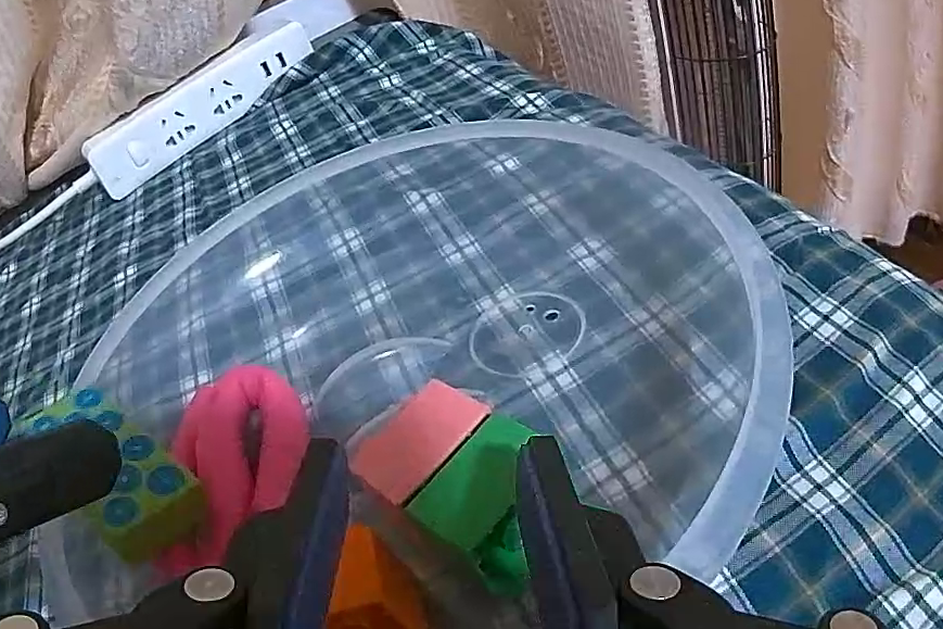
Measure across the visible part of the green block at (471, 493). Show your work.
Actual size ≈ 3.0 cm
Edges: (435, 533), (529, 430)
Size in pixels = √((529 - 435)² + (533 - 430)²) = 139 px
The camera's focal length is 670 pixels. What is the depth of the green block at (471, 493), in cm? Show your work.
Distance = focal length · actual size / size in pixels = 670 · 3.0 / 139 = 14.5 cm
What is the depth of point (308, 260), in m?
0.280
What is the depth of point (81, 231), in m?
0.413
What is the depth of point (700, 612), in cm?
7.0
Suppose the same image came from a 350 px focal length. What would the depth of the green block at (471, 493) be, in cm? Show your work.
Distance = focal length · actual size / size in pixels = 350 · 3.0 / 139 = 7.6 cm
